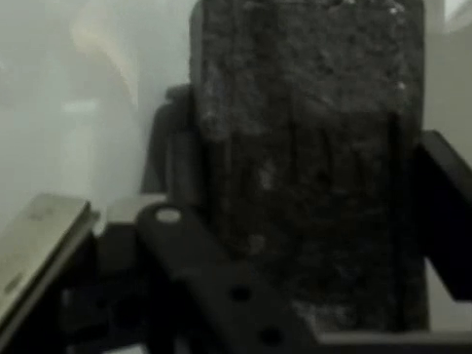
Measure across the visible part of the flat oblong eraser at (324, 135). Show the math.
Actual span ≈ 5.0 cm
Endpoints: (198, 131), (418, 139)
Span in the image = sqrt((418 - 198)^2 + (139 - 131)^2) = 220 px
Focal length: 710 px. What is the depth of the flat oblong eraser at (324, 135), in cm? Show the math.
Distance = focal length * actual span / span in the image = 710 * 5.0 / 220 = 16.1 cm
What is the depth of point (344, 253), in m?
0.15
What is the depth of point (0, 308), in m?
0.10
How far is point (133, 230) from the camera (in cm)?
12.3
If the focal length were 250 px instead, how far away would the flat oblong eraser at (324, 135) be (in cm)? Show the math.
Distance = focal length * actual span / span in the image = 250 * 5.0 / 220 = 5.7 cm
